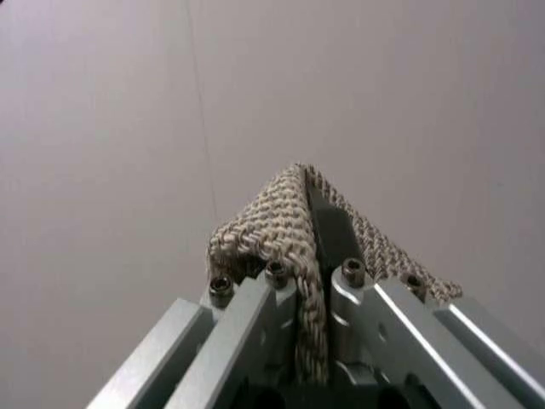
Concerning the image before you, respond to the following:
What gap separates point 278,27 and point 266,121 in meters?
0.16

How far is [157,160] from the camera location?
731 millimetres

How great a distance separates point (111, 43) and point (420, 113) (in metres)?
0.80

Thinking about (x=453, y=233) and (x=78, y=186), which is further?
(x=78, y=186)

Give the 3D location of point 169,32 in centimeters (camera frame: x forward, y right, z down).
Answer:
(70.4, -25.7, -33.3)

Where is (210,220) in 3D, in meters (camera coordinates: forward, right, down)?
(0.682, -0.146, 0.025)

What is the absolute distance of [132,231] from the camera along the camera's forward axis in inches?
30.37

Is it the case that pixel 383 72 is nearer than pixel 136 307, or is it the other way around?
pixel 383 72

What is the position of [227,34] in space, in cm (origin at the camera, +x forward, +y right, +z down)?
(65.5, -10.1, -30.6)

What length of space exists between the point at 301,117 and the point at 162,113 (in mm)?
370

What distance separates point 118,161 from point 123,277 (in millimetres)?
248

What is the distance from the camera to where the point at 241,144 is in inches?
25.67

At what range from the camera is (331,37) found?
23.18 inches

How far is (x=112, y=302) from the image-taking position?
811 mm

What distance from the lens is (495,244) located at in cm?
52.5

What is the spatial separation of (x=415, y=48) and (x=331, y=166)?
237mm

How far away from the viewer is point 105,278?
81.7 cm

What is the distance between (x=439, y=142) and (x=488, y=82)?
11.2 cm

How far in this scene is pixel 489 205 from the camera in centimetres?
52.5

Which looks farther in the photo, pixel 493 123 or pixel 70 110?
pixel 70 110

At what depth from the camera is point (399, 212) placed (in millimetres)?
568
